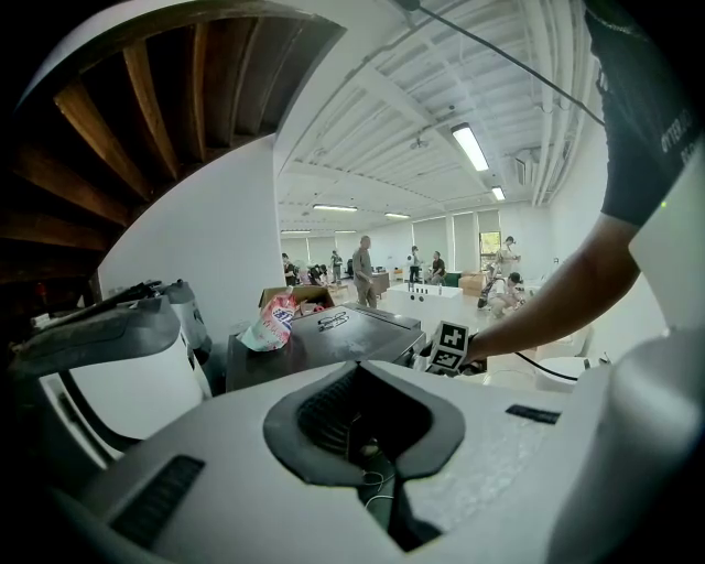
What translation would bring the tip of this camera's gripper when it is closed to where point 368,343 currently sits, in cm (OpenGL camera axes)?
(3.8, -15.2, -41.3)

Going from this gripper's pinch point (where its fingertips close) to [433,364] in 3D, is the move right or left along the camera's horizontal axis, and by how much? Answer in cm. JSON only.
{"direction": "right", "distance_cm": 17.5}

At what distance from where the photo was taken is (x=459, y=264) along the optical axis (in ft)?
16.28

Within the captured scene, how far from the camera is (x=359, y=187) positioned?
3.42 meters

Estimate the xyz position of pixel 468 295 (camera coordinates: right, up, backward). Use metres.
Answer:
(3.317, -0.451, -4.275)

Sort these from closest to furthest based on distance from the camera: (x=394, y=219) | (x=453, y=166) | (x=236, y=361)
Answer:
(x=236, y=361), (x=453, y=166), (x=394, y=219)

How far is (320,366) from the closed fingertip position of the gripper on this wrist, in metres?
0.38

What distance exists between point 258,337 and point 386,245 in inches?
216.07

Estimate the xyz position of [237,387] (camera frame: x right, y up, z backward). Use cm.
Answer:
(-29.4, -27.0, -32.5)

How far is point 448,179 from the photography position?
117.06 inches

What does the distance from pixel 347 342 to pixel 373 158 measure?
2750 millimetres

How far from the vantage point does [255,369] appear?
0.40 m

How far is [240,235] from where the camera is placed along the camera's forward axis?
4.494 feet

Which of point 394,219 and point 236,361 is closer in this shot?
point 236,361

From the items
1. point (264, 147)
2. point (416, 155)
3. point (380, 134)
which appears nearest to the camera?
point (264, 147)

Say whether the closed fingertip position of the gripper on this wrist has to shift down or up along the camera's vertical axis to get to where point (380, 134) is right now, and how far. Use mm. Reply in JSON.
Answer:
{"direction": "up", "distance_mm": 1932}

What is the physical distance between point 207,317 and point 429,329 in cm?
332.4

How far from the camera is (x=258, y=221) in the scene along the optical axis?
1468 mm

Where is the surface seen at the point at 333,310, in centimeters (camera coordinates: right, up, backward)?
(-11.4, -16.1, -88.6)

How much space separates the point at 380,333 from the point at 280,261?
145.2cm

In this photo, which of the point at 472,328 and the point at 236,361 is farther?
the point at 472,328

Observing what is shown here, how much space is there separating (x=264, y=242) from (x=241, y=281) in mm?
444

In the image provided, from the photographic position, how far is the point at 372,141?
187.1 cm

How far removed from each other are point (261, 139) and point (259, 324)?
1954mm

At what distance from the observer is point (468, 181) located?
9.728 feet

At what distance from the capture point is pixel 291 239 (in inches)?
224.81

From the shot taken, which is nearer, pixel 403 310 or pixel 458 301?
pixel 458 301
